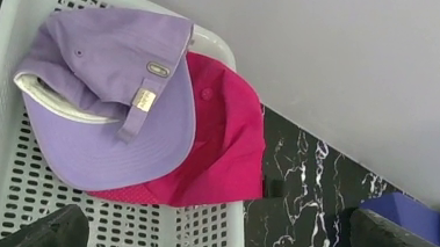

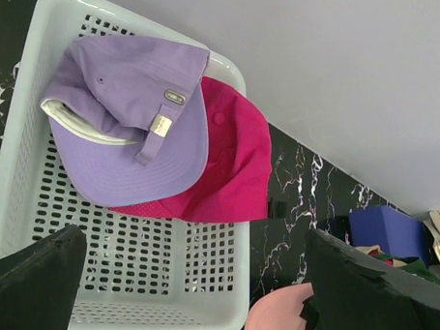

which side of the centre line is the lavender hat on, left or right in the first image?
left

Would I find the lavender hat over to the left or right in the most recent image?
left

